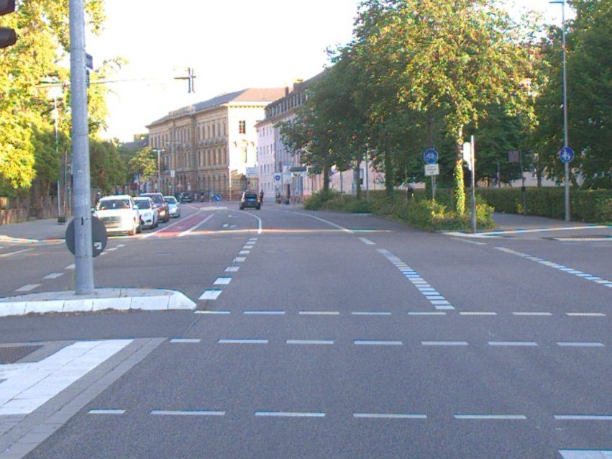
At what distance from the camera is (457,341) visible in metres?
12.1

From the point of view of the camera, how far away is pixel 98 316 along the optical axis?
49.4 feet

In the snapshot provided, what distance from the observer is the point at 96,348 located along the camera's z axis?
37.8ft

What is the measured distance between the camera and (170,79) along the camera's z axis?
41.5 metres

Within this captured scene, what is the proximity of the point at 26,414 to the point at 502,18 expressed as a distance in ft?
116

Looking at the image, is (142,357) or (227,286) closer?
(142,357)

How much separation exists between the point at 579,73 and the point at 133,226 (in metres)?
19.7

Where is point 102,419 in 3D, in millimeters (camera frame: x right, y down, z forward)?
(-1359, 1207, 7875)

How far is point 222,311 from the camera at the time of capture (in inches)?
597

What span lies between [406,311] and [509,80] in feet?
118

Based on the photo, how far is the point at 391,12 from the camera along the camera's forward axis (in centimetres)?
4856

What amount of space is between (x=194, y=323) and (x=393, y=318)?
97.0 inches

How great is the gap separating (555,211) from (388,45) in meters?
12.4

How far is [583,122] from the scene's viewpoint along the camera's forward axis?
156 ft

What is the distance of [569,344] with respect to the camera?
11.9 m

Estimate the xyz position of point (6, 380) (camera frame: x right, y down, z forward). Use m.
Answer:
(-2.47, 1.18, 9.73)

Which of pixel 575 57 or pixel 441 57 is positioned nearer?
pixel 441 57

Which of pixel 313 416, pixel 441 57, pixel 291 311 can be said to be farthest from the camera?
pixel 441 57

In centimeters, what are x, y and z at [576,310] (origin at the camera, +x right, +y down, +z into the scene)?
(359, 102, 1534)

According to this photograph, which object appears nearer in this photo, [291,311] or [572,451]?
[572,451]

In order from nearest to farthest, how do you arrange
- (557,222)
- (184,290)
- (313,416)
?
(313,416) → (184,290) → (557,222)

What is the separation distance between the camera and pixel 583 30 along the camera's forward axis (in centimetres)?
5437

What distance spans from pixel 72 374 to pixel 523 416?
3892mm
